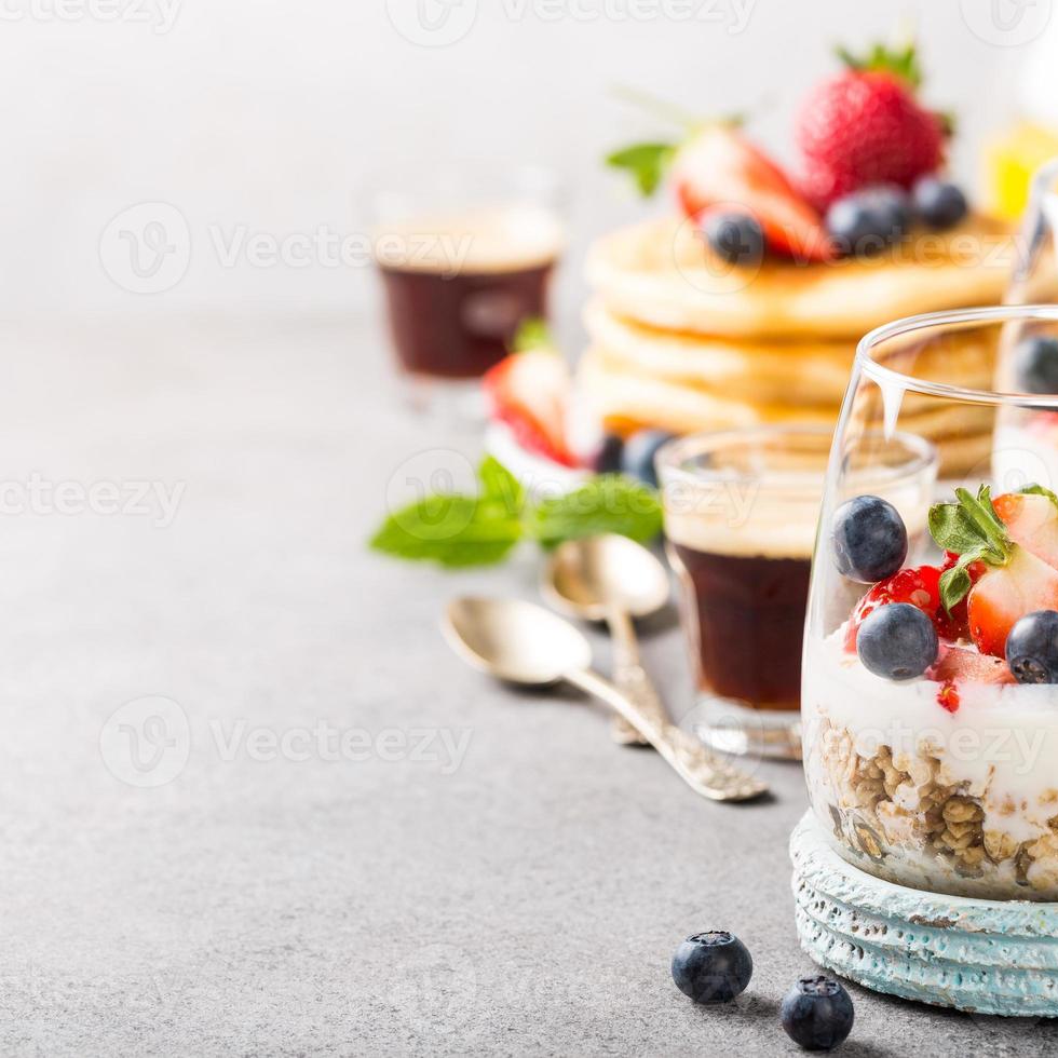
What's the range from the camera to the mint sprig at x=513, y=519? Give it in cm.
72.7
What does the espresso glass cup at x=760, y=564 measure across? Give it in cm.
5.6
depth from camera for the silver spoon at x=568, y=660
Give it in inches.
25.6
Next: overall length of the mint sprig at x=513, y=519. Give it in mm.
75
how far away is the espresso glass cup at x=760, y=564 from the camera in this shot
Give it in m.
0.617
